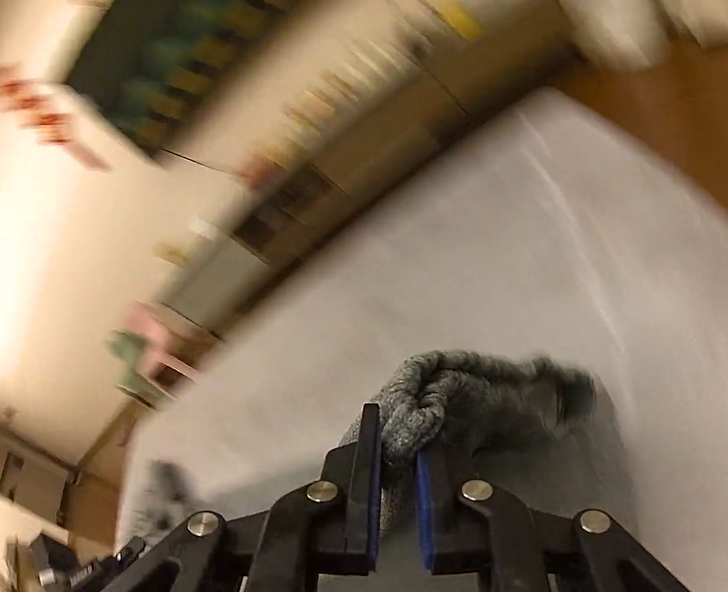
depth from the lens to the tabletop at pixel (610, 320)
0.28 metres

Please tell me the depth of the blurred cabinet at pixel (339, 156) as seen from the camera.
1.56 metres

